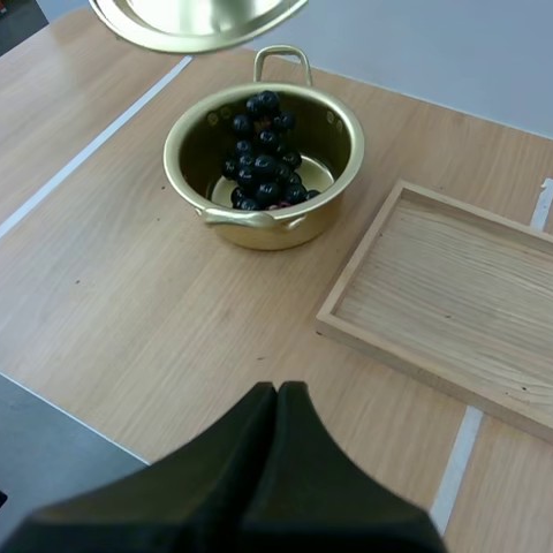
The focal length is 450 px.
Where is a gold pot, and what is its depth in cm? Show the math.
Location: (328, 138)
Endpoints: (217, 94), (327, 227)
Apparent size = sqrt((327 - 217)^2 + (227 - 94)^2) = 173 px
Actual size ≈ 15.9 cm
Distance from the camera = focal length * actual size / apparent size = 450 * 15.9 / 173 = 41.4 cm
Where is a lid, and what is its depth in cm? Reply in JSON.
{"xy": [220, 23], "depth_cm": 27.3}
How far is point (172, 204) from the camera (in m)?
0.431
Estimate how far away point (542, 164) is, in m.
0.451
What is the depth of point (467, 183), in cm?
43.8
